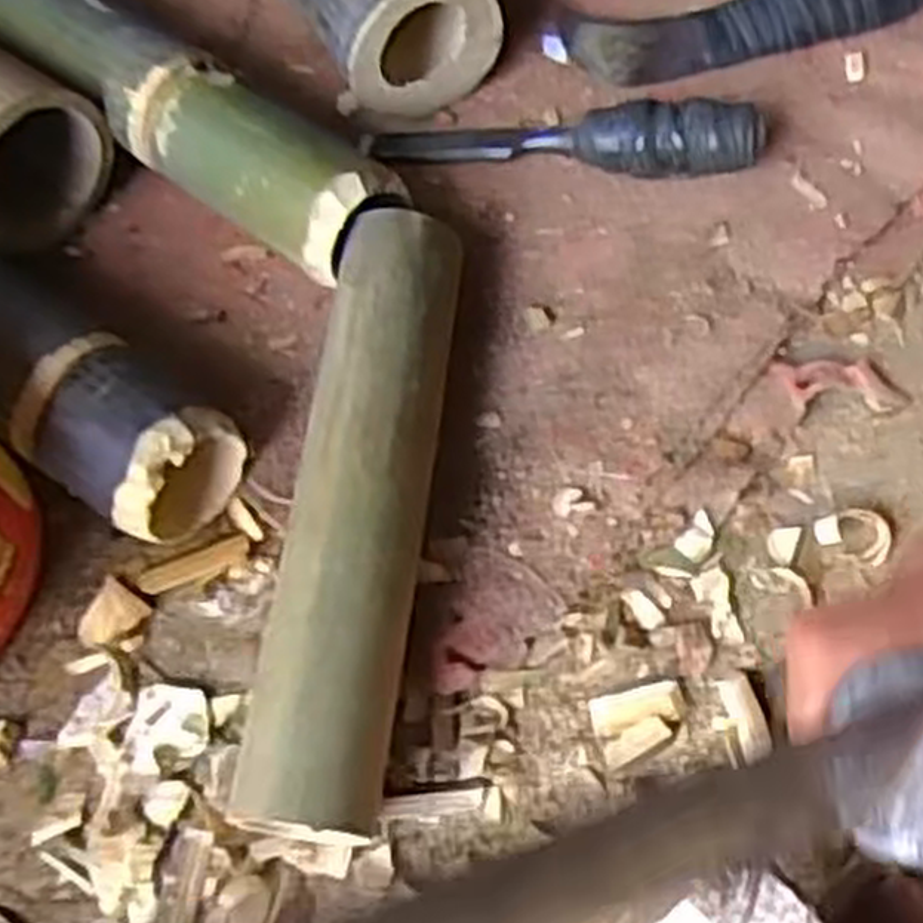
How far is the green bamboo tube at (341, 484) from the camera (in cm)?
48.5
